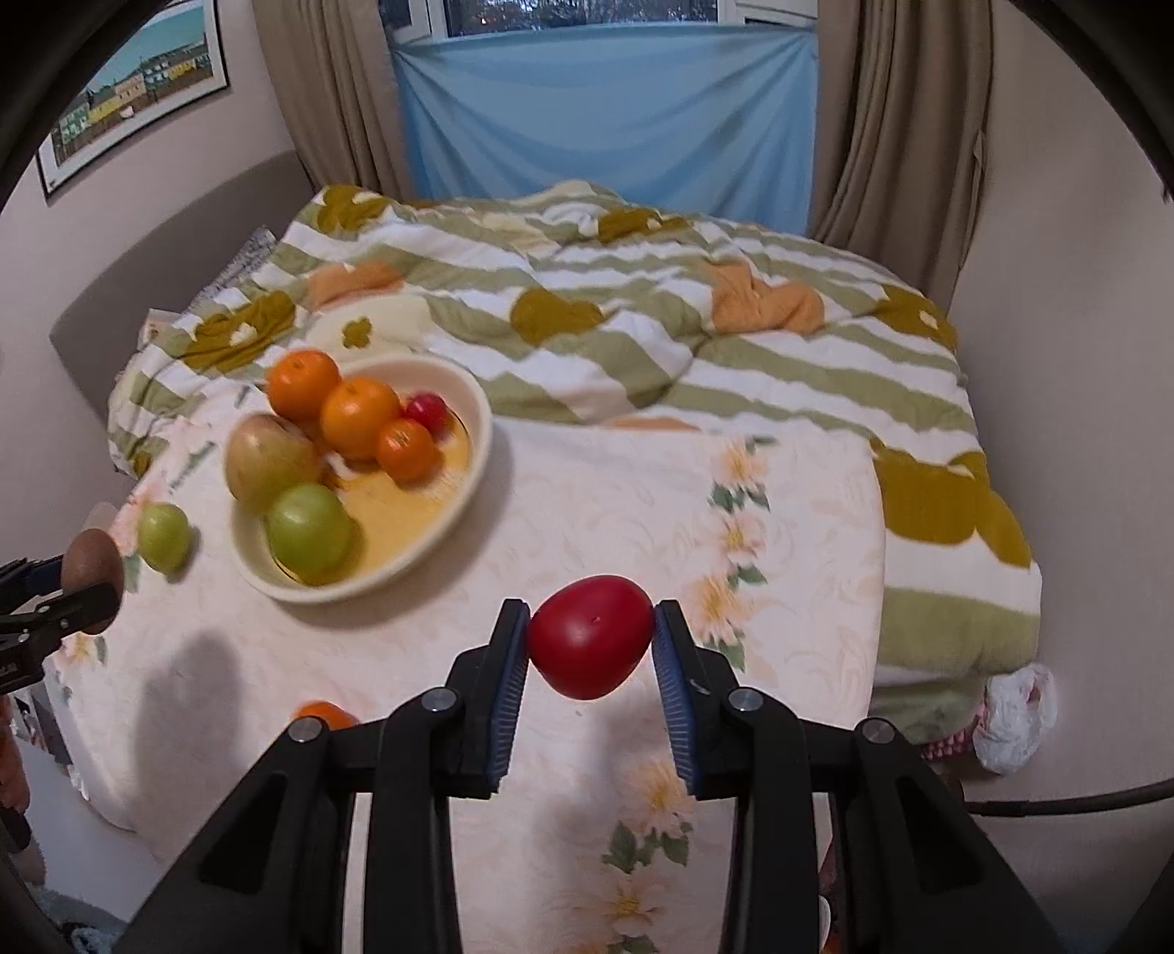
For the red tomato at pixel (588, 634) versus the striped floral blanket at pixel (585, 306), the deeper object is the striped floral blanket.
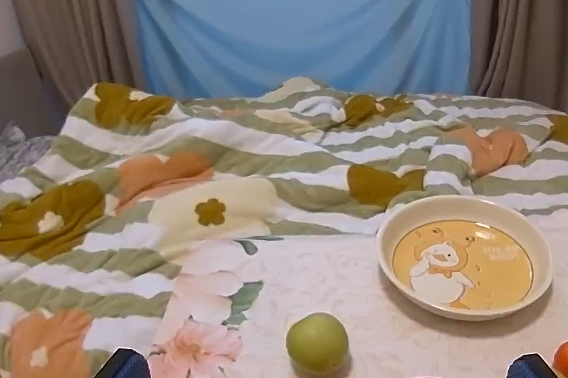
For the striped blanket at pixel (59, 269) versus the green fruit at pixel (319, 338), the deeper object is the striped blanket.
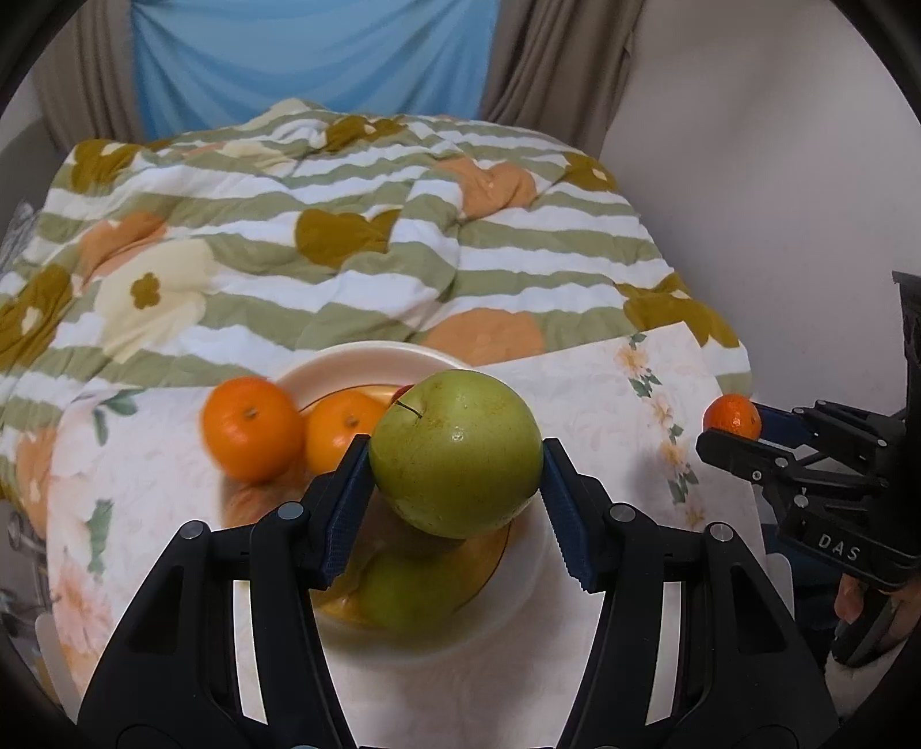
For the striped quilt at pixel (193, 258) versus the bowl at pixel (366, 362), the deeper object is the striped quilt.
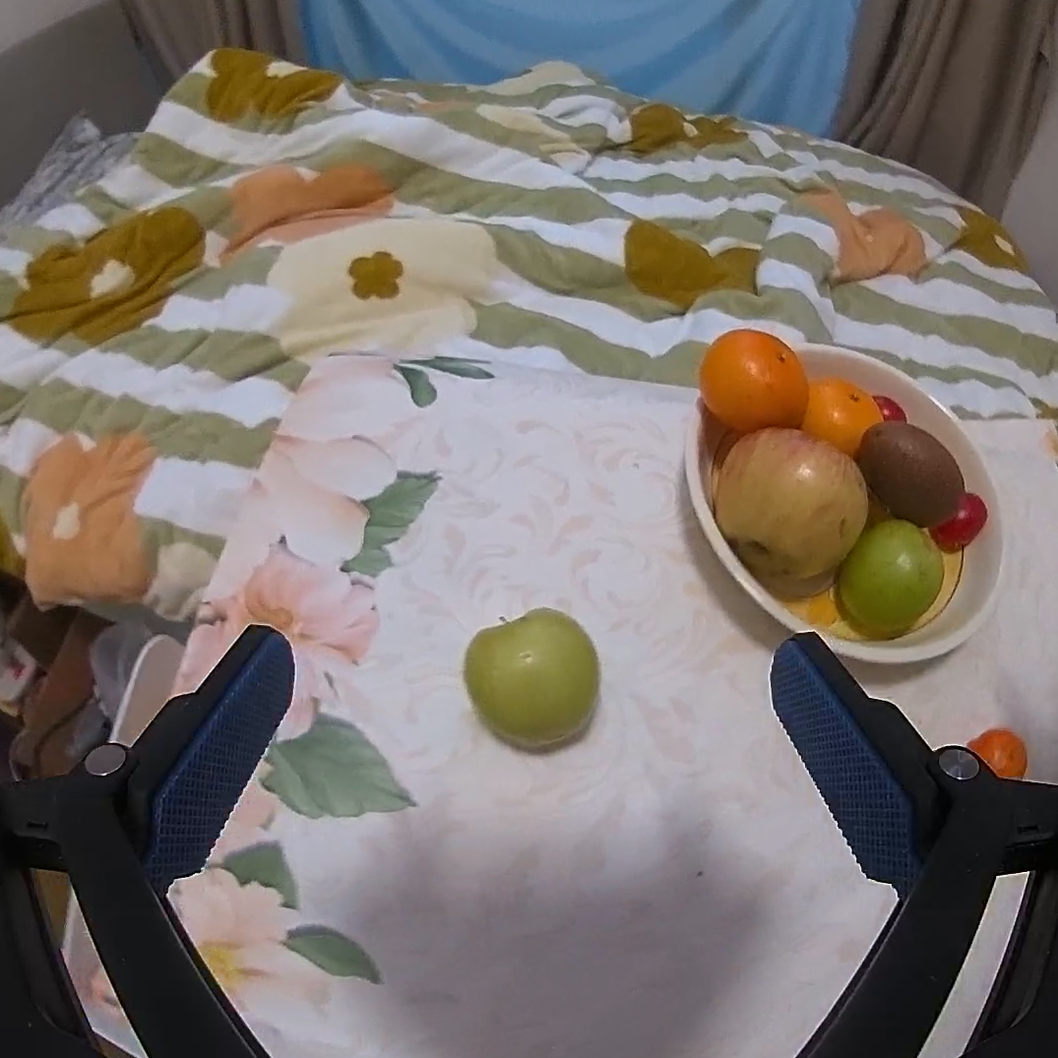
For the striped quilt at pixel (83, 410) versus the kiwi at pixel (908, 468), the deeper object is the striped quilt.
